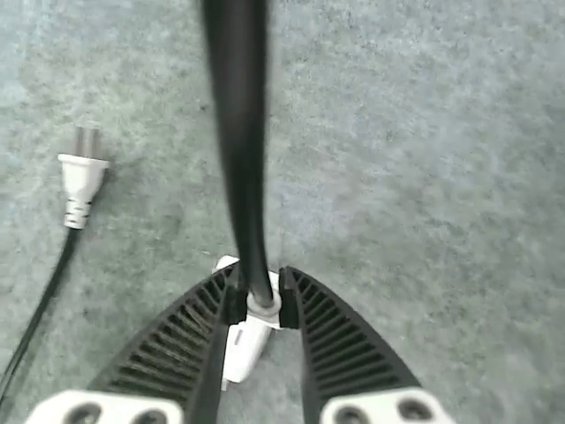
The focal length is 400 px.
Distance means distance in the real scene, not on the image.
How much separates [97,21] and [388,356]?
1.031 ft

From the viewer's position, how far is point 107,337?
22.0cm

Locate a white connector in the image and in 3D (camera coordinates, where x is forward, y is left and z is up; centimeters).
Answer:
(240, 349), at (18.7, 1.8, -6.6)

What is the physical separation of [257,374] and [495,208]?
0.464ft

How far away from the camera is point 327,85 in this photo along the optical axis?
0.790 feet

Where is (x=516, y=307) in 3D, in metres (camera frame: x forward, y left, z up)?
(0.181, -0.107, -0.045)

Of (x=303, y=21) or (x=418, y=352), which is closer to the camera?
(x=418, y=352)

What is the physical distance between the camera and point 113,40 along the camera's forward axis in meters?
0.29

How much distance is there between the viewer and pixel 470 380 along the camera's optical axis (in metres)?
0.18

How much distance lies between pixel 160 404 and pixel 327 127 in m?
0.18

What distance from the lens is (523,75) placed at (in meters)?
0.21

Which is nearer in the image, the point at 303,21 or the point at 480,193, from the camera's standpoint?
the point at 480,193

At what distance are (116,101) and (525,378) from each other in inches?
10.94

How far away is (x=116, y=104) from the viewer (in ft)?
0.88

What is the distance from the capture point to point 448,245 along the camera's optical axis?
0.20m

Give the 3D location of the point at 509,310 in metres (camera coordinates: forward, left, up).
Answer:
(0.182, -0.104, -0.046)

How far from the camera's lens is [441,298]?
0.19m
